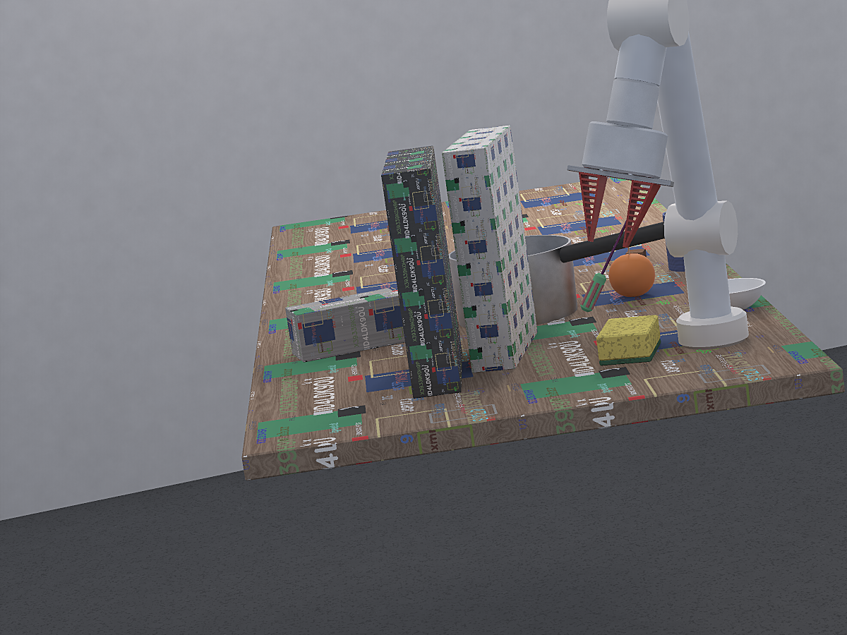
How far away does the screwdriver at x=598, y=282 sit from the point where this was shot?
roughly 2.39 metres
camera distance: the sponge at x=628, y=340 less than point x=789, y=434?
yes
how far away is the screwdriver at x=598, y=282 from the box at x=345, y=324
roughly 0.59 metres
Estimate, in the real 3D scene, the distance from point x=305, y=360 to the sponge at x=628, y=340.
roughly 0.49 metres
